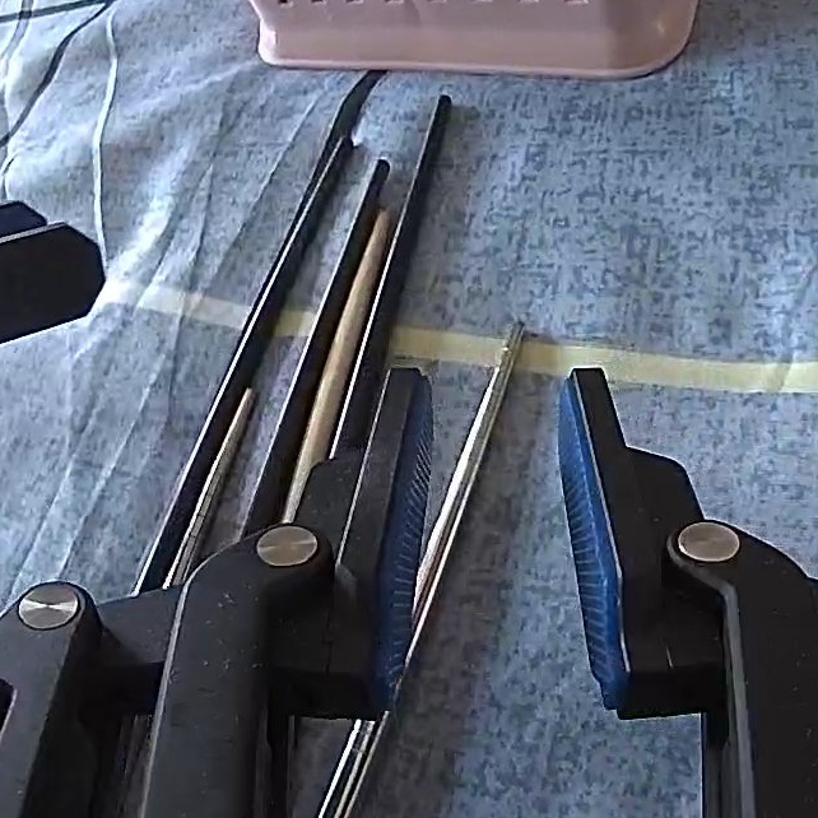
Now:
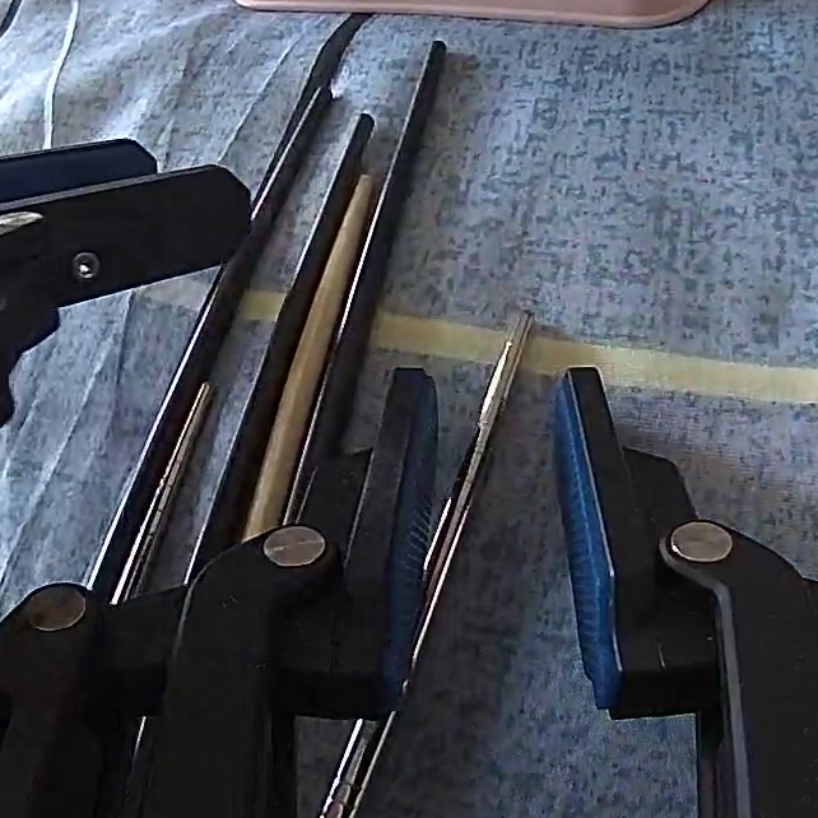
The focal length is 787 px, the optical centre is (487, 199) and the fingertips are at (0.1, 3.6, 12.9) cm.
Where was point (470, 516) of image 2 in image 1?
[473, 493]
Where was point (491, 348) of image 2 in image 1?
[490, 353]
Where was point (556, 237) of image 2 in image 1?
[545, 261]
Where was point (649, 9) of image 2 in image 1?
[625, 63]
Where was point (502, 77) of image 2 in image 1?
[499, 125]
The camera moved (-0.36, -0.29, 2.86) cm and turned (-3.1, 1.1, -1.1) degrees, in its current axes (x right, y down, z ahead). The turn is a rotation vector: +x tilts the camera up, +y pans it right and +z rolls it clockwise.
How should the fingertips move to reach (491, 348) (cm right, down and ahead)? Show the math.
In image 1: (490, 353)
Lens distortion: small
With the camera's turn undone = (490, 353) rotated by (3.1, -1.1, 1.1) degrees = (472, 309)
Disparity in y = 309 - 348 = -39 px
Pixels from centre = 309 - 199 = 110 px
Depth = (focal length * move down - pixels from centre * move ahead) / disparity = (787 * (-0.29) - 110 * 2.86) / (-39) = (-228.23 - 314.6) / (-39) = -542.83 / (-39) = 13.9 cm
Right of the camera = (x - centre x) * depth / focal length = (491 - 487) * 13.9 / 787 = 0.1 cm
Down from the camera = (y - centre y) * depth / focal length = (348 - 199) * 13.9 / 787 = 2.6 cm
Offset = (right, down, depth) - fingertips = (0.1, 2.6, 13.9) - (0.1, 3.6, 12.9) = (0.0, -1.0, 1.0) cm
Between the fingers? maybe
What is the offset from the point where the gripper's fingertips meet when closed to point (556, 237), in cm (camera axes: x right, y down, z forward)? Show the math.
In image 1: (545, 261)
Lens distortion: small
With the camera's turn undone = (545, 261) rotated by (3.1, -1.1, 1.1) degrees = (529, 219)
Disparity in x = 529 - 556 = -27 px
Pixels from centre = 529 - 487 = 42 px
Depth = (focal length * move right - pixels from centre * move ahead) / disparity = (787 * (-0.36) - 42 * 2.86) / (-27) = (-283.32 - 120.12) / (-27) = -403.44 / (-27) = 14.9 cm
Right of the camera = (x - centre x) * depth / focal length = (556 - 487) * 14.9 / 787 = 1.3 cm
Down from the camera = (y - centre y) * depth / focal length = (237 - 199) * 14.9 / 787 = 0.7 cm
Offset = (right, down, depth) - fingertips = (1.3, 0.7, 14.9) - (0.1, 3.6, 12.9) = (1.2, -2.9, 2.0) cm
Between the fingers? no
